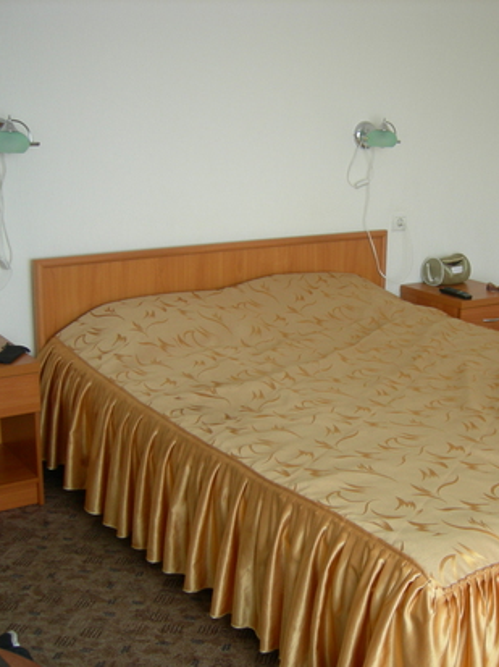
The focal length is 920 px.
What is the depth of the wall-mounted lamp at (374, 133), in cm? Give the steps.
Edge pixels: (353, 137), (397, 134)
Real size ≈ 19.8 cm
Size in pixels = sqrt((397 - 353)^2 + (137 - 134)^2) = 44 px
Depth = focal length * real size / size in pixels = 920 * 19.8 / 44 = 414.0 cm
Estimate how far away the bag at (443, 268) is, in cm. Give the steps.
Edge pixels: (421, 274), (470, 266)
Real size ≈ 24.7 cm
Size in pixels = sqrt((470 - 421)^2 + (274 - 266)^2) = 50 px
Depth = focal length * real size / size in pixels = 920 * 24.7 / 50 = 454.5 cm
